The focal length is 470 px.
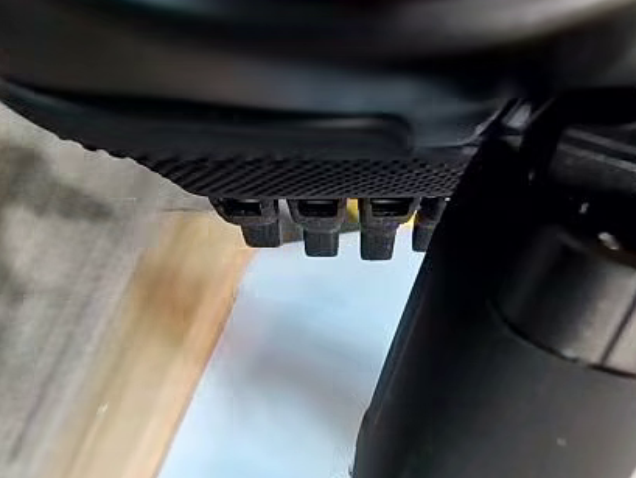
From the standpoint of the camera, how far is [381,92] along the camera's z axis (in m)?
0.054

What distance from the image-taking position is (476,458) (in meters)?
0.066

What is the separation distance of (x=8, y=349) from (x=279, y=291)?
0.324 meters

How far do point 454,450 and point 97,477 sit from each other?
0.551 metres

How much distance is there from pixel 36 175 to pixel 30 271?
113 mm

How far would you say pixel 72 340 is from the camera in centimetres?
60.5

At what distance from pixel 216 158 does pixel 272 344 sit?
0.424m

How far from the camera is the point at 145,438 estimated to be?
49.8 cm

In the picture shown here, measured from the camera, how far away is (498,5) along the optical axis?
44 mm

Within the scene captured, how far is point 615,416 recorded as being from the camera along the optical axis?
57mm

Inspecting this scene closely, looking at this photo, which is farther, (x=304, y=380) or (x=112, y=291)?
(x=112, y=291)

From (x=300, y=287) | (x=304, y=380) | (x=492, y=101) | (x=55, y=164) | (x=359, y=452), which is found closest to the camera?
(x=492, y=101)

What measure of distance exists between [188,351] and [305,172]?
48.7cm

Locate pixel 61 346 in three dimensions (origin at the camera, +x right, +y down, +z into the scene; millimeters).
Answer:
(-314, 134, 596)

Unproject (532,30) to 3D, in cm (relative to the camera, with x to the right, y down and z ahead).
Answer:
(2.0, -1.9, 4.5)

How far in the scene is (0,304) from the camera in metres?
0.560

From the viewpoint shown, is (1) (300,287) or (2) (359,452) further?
(1) (300,287)

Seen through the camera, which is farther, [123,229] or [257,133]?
[123,229]

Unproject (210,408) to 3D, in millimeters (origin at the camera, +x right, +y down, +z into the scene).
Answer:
(-112, 179, 490)

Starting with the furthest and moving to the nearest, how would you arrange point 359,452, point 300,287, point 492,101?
point 300,287 → point 359,452 → point 492,101

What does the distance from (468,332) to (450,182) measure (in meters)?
0.037

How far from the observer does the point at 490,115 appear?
5.7cm

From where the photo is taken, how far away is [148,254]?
0.648 m
